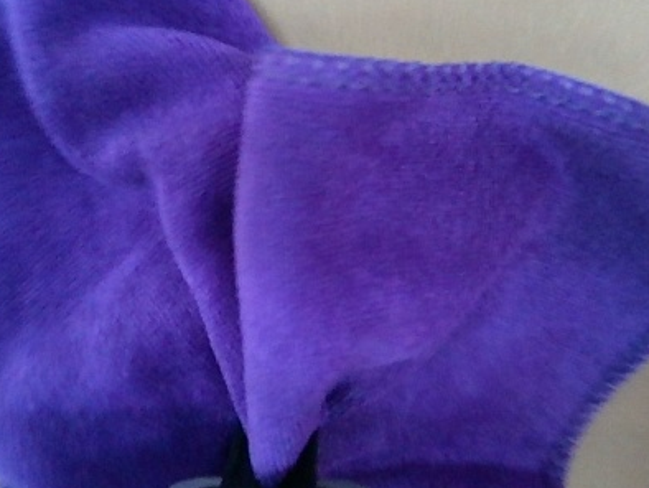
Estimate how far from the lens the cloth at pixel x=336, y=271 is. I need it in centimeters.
Somewhere near 13 cm.
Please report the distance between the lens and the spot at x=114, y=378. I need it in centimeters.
Estimated at 14 cm.
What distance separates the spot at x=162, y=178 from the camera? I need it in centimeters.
13 cm.
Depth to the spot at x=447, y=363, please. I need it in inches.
6 in from the camera.
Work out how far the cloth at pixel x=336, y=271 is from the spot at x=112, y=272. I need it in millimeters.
I get 50 mm.
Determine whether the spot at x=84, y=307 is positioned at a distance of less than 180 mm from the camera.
yes
